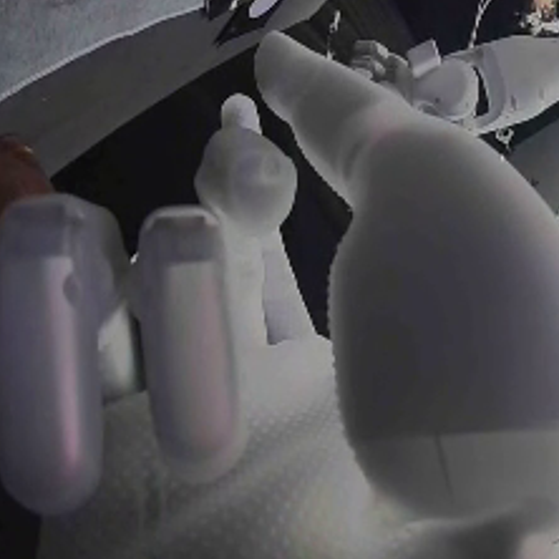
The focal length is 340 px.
The distance between the lens and the spot at pixel [99, 127] is 0.315 m.
The distance between the lens and the spot at pixel [101, 21] is 0.179 m.
The distance between the lens and the spot at pixel [64, 54] is 0.174 m.
The distance between the lens and the spot at pixel [162, 76] is 0.344 m.
